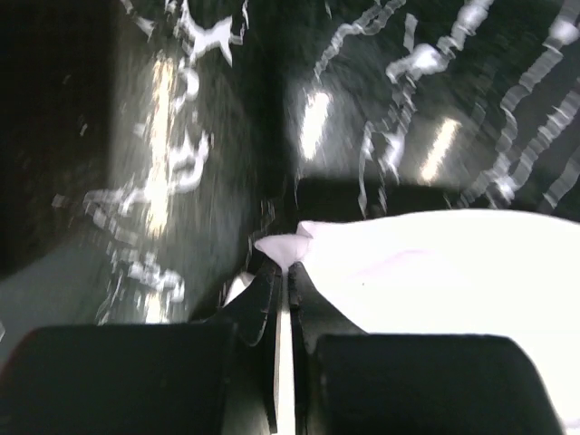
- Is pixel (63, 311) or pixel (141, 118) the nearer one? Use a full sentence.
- In this photo, of pixel (63, 311) and pixel (141, 118), the one closer to the camera is pixel (141, 118).
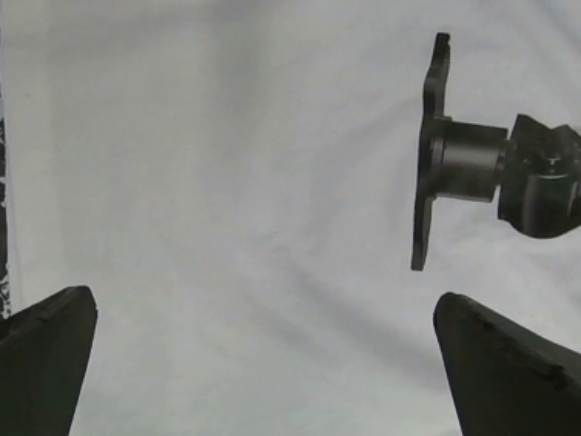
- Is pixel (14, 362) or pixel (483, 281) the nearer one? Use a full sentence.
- In this photo, of pixel (14, 362) and pixel (483, 281), the one closer to the camera is pixel (14, 362).
